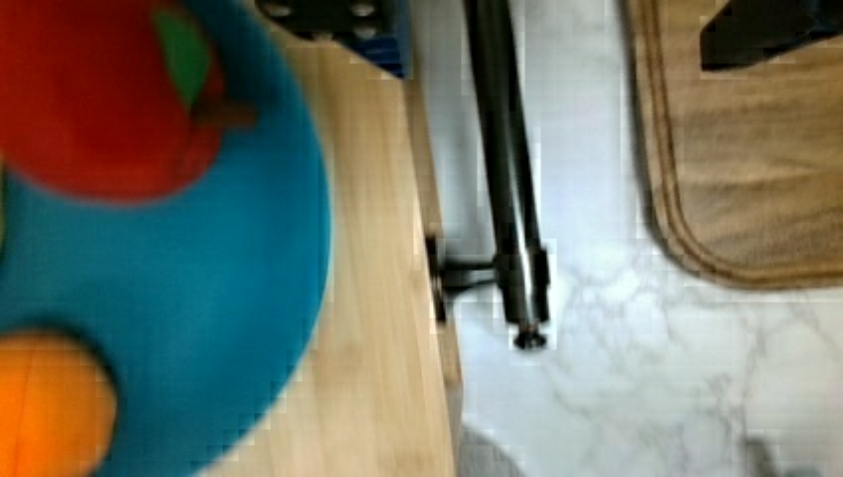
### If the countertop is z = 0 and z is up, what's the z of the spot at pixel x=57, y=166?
19.6 centimeters

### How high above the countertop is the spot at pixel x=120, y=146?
19.4 centimeters

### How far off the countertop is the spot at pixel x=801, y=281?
1.6 centimeters

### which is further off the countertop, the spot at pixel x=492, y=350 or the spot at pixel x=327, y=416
The spot at pixel x=327, y=416

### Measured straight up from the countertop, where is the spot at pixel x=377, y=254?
12.9 centimeters

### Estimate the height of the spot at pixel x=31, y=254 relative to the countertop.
12.6 centimeters

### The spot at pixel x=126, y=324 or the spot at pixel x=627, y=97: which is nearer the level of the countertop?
The spot at pixel x=627, y=97

